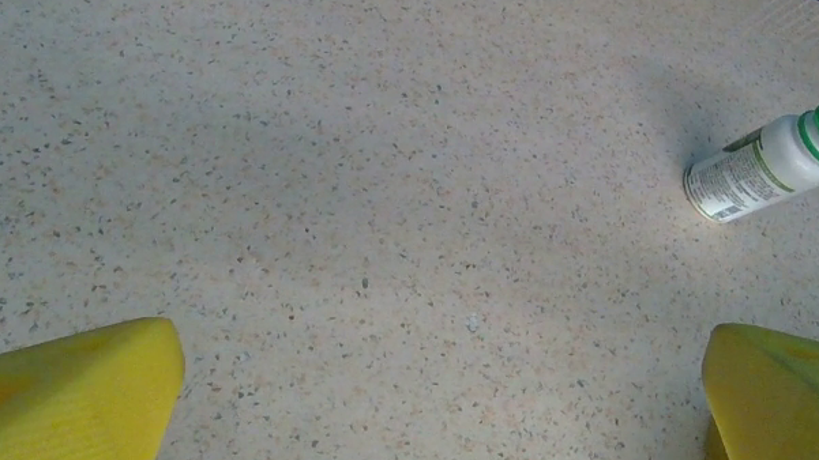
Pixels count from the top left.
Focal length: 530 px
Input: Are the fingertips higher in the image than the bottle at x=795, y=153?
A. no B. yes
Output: A
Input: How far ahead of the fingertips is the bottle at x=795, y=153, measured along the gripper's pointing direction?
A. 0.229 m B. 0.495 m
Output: A
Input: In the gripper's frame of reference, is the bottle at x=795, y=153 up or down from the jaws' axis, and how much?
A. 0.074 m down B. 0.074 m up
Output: A
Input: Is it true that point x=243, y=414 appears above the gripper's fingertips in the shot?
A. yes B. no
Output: B
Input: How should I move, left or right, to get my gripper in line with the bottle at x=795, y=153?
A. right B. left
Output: A
